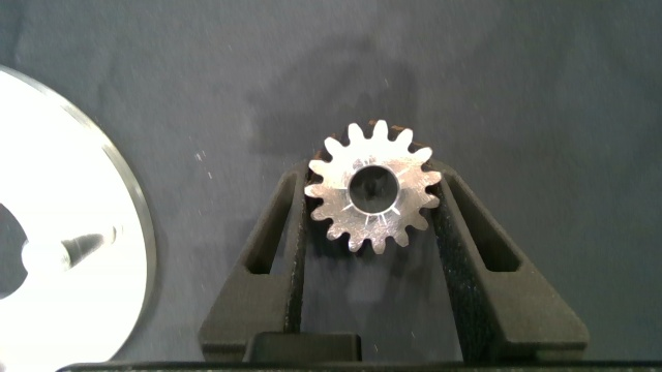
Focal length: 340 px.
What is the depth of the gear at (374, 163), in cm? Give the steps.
Real size ≈ 3.9 cm
Opposite edges: (366, 239), (380, 120)
Size in the image = √((380 − 366)² + (239 − 120)²) = 120 px
Distance from the camera = focal length × real size / size in the image = 340 × 3.9 / 120 = 11.1 cm
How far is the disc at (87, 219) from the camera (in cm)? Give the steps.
Real size ≈ 4.9 cm
Opposite edges: (17, 219), (150, 219)
Size in the image = 150 − 17 = 133 px
Distance from the camera = focal length × real size / size in the image = 340 × 4.9 / 133 = 12.5 cm
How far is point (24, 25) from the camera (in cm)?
11.9
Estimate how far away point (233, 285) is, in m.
0.074
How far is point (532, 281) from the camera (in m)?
0.073
